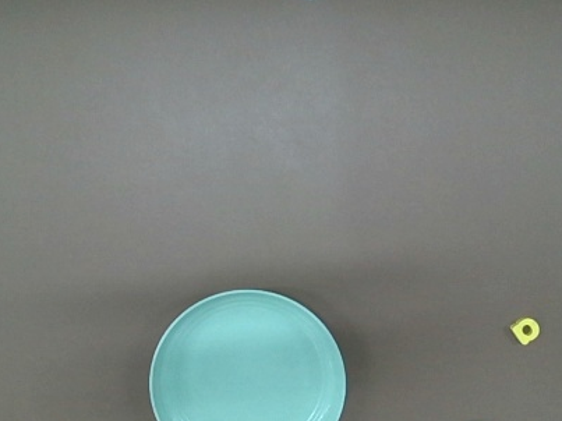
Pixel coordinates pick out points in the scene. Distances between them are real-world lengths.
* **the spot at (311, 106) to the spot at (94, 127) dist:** 0.221 m
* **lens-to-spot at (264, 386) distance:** 0.555 m
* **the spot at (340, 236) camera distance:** 0.559 m
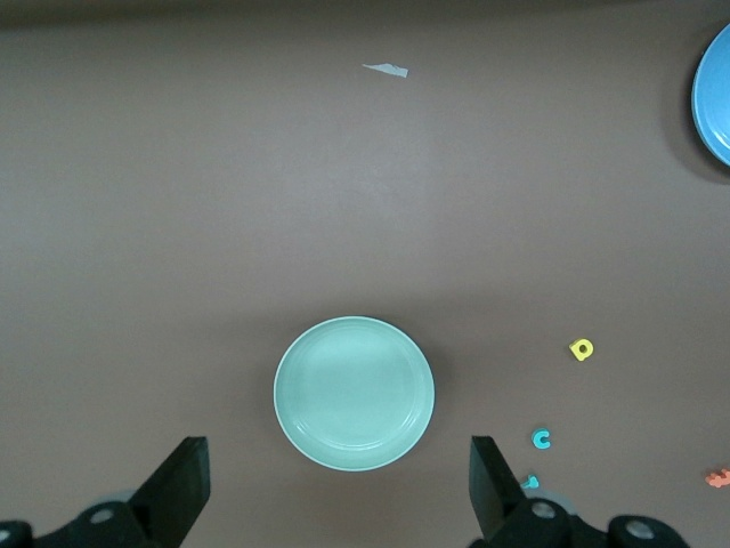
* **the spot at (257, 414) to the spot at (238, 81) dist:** 0.417 m
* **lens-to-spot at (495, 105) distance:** 0.534 m
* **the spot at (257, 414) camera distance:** 0.572 m
